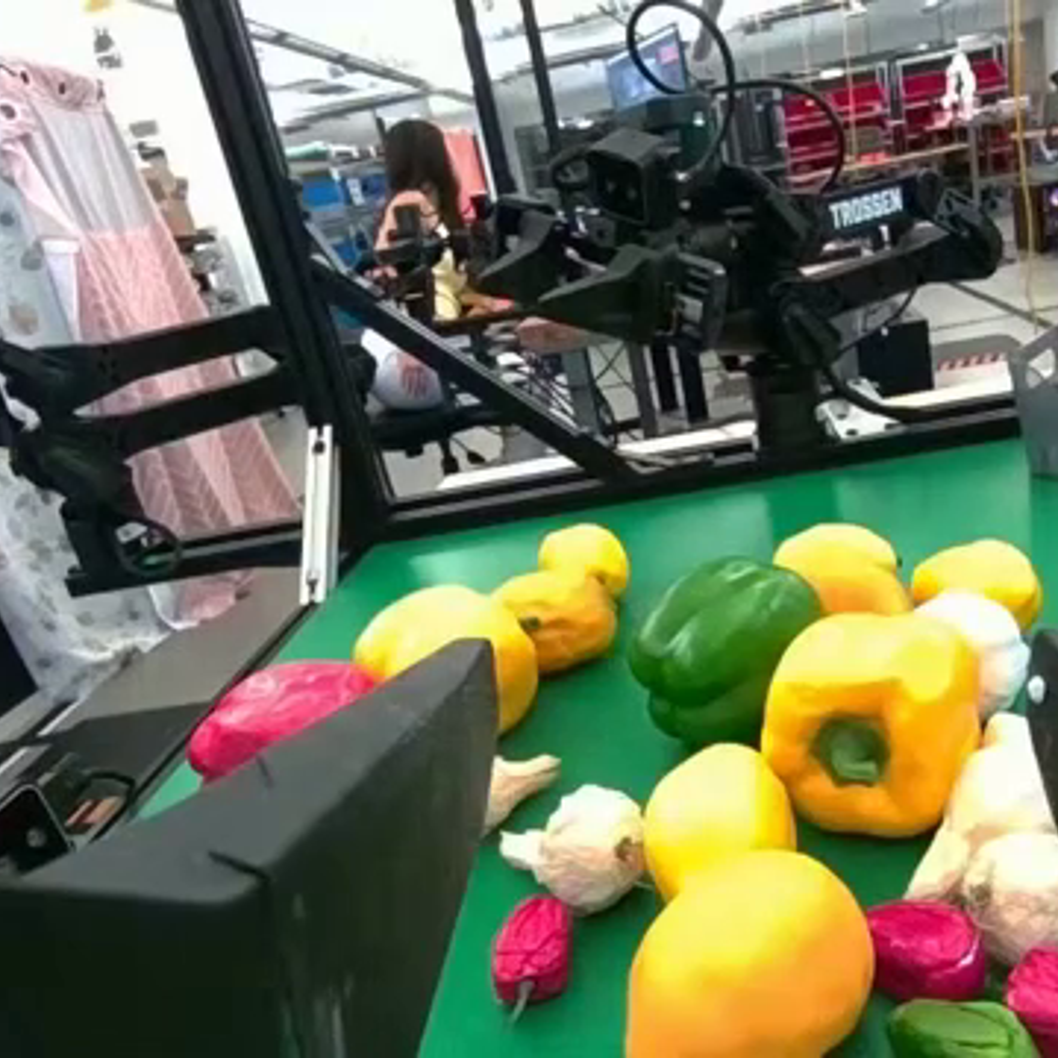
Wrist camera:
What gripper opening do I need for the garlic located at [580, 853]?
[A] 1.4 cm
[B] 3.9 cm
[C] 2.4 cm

[B]

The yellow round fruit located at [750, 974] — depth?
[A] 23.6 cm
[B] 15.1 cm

[A]

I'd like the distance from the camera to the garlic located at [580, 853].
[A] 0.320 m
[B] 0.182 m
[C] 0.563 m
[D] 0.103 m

[A]

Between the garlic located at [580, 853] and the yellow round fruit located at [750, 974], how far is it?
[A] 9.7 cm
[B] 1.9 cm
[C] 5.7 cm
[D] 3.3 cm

[A]

